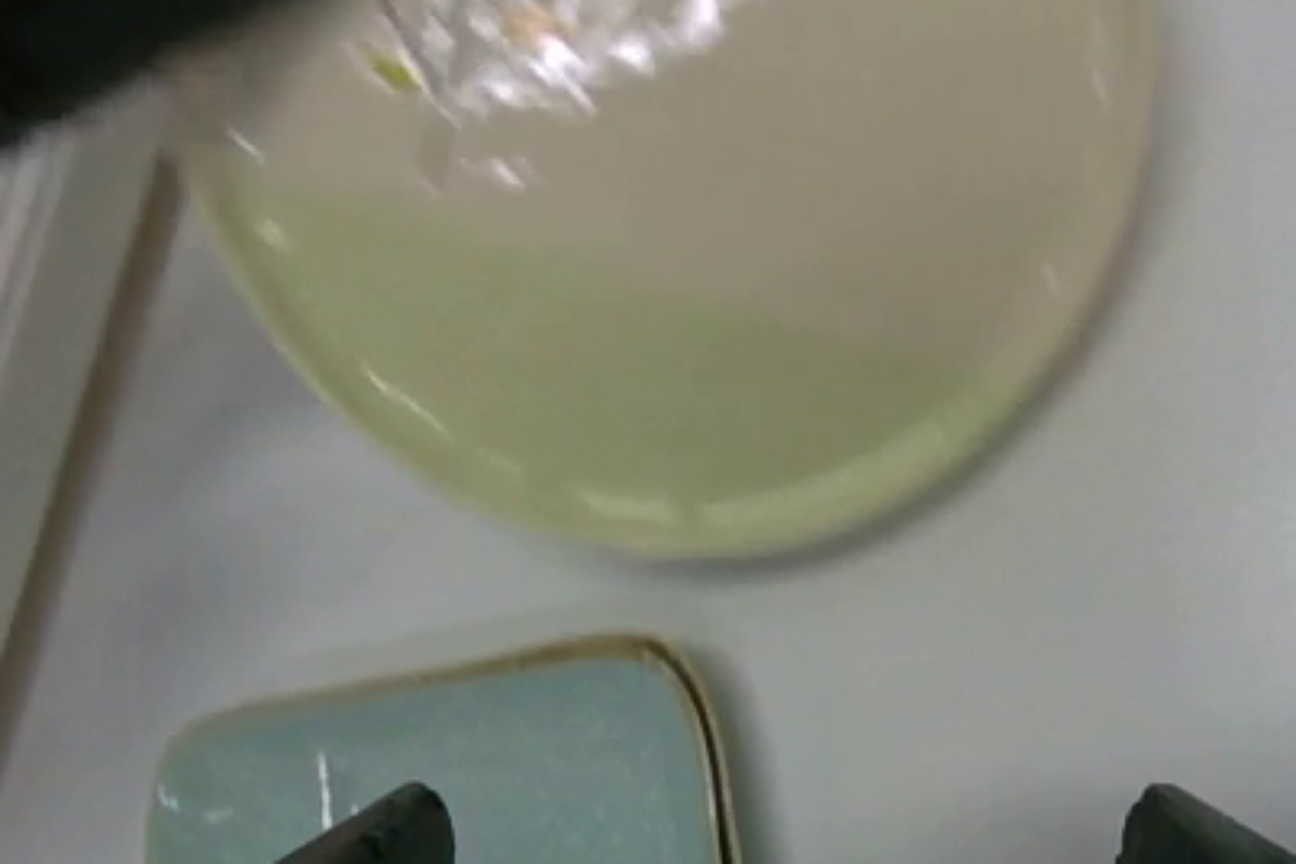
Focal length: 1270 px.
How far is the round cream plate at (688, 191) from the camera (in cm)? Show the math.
True size ≈ 19.7 cm
Edge pixels: (198, 196), (1133, 196)
Size in the image = 1133 - 198 = 935 px
Distance = focal length * true size / size in the image = 1270 * 19.7 / 935 = 26.8 cm
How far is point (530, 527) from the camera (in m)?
0.304
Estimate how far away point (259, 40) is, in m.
0.261
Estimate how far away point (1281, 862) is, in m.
0.115
